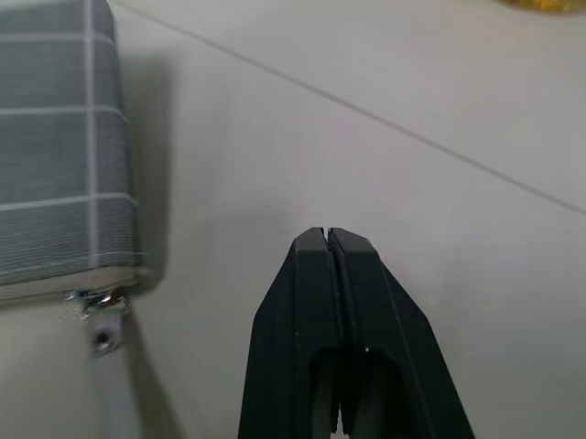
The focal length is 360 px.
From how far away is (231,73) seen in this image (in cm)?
19.7

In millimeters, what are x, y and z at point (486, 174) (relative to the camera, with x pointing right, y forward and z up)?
(91, 166, 21)

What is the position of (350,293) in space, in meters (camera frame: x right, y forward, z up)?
(0.011, 0.066, -0.013)

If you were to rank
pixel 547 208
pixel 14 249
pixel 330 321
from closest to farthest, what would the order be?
pixel 330 321 < pixel 14 249 < pixel 547 208

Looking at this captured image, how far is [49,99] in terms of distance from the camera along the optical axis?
0.137 meters

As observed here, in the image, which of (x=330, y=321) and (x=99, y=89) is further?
(x=99, y=89)

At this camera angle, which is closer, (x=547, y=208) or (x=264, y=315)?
(x=264, y=315)

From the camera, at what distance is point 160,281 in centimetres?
11.9

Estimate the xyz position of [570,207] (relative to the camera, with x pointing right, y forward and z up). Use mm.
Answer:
(124, 158, 6)

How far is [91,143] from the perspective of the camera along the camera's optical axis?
0.428 feet

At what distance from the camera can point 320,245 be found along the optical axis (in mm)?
79

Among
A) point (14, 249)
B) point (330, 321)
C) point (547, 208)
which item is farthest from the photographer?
point (547, 208)

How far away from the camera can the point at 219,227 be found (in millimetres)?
135

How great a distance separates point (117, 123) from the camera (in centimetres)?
13.9

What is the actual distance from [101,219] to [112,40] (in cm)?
9.4

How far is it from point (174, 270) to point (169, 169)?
50mm

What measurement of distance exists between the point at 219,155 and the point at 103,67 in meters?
0.059

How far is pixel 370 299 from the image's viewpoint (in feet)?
0.214

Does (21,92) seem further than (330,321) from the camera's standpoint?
Yes

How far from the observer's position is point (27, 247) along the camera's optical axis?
0.108m

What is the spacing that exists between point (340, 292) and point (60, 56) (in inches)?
6.02

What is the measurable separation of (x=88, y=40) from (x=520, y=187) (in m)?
0.200

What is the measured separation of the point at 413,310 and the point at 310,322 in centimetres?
2.0
